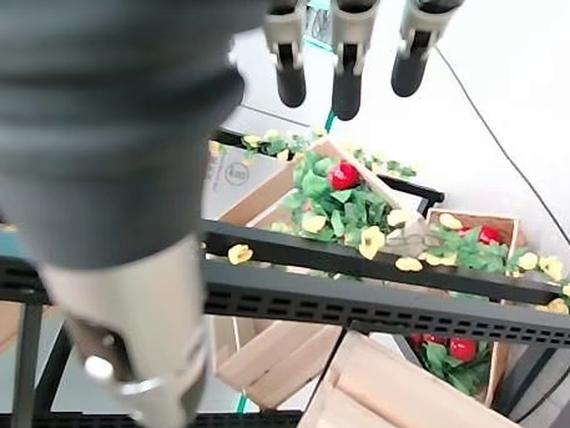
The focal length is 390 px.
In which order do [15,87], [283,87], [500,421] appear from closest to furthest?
[15,87] → [283,87] → [500,421]

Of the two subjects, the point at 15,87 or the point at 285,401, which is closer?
the point at 15,87

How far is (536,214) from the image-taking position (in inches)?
35.05

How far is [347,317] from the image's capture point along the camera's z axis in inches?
15.97

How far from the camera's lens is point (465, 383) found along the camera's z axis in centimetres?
89.7

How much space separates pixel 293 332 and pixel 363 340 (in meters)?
0.27

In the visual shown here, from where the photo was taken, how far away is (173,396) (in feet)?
0.33

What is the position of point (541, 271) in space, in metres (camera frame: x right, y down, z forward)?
(0.437, 0.097, 0.668)

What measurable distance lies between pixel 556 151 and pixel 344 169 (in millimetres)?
485

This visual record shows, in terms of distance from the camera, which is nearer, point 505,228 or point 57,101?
point 57,101

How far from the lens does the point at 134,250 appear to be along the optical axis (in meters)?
0.07

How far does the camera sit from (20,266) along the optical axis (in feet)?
0.97

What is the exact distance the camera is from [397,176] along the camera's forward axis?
110.5 cm

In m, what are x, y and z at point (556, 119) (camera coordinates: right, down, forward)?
(0.620, -0.216, 0.881)

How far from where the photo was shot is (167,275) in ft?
0.25

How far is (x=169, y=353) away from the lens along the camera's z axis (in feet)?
0.29

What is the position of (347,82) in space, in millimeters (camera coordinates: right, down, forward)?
(29, -62, 182)

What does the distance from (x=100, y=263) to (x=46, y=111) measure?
29 mm

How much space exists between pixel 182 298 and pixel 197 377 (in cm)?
3.3

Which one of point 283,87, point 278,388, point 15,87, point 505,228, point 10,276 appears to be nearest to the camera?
point 15,87

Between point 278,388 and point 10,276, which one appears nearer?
point 10,276

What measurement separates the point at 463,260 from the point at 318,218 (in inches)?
10.76
